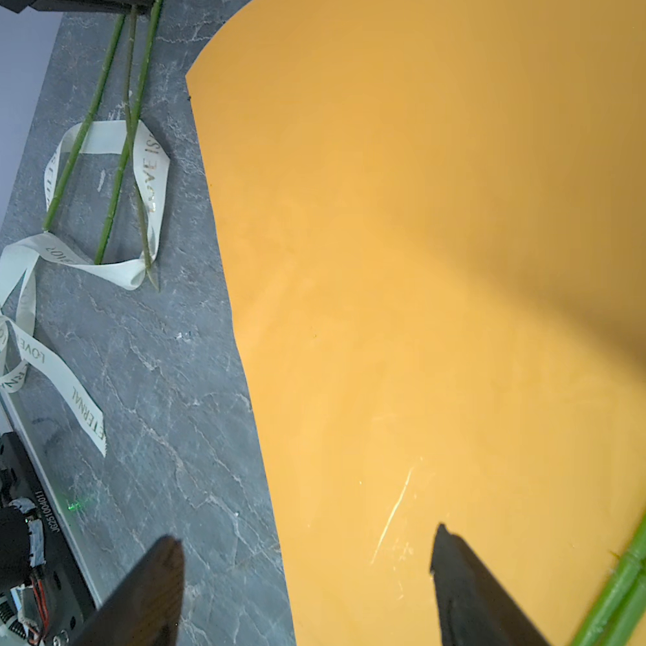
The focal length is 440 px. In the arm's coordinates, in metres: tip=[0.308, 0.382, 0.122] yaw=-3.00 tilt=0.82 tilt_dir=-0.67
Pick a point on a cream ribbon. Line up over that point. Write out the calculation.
Cream ribbon: pixel (143, 166)
Where the gripper would land: (455, 461)
Error right in the picture ≈ -0.215 m
Error up in the picture ≈ 0.170 m
Picture right, in the arm's axes = (cos(yaw), sin(yaw)) = (cos(-3.00), sin(-3.00)) = (-0.990, -0.141)
Picture up, in the arm's axes = (-sin(yaw), cos(yaw)) = (0.141, -0.990)
Move = error right × picture right + error up × picture up = -0.215 × (-0.990, -0.141) + 0.170 × (0.141, -0.990) = (0.237, -0.138) m
Goal = tip + move = (0.308, 0.382) + (0.237, -0.138) = (0.545, 0.244) m
Distance to move = √(0.237² + (-0.138)²) = 0.274 m
Lined up before the move (within 0.02 m)? 0.274 ≥ 0.02, so no
